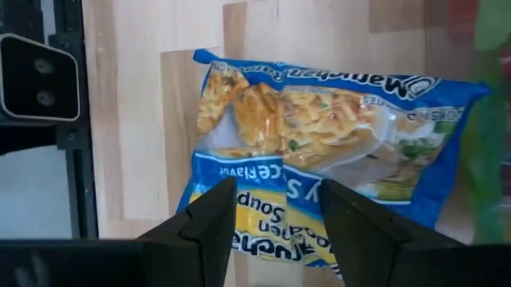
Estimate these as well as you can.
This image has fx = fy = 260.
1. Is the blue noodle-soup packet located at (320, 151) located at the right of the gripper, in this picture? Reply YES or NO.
YES
